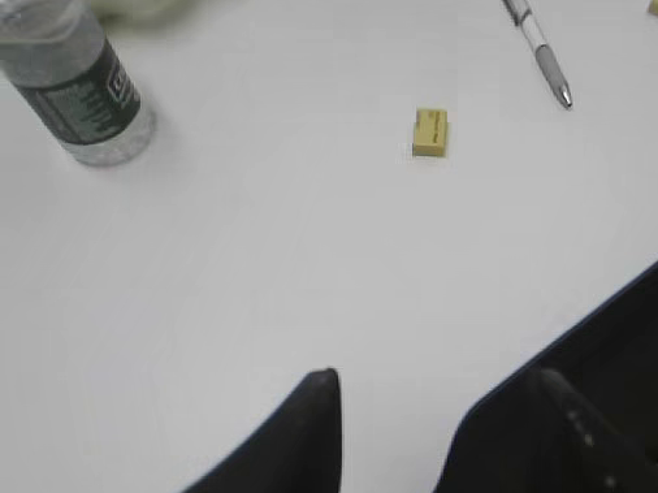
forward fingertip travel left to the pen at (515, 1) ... 43.0 centimetres.
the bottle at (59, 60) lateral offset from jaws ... Left 19.9 centimetres.
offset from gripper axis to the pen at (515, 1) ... Right 7.1 centimetres; up 7.0 centimetres.
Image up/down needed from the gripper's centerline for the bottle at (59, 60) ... Up.
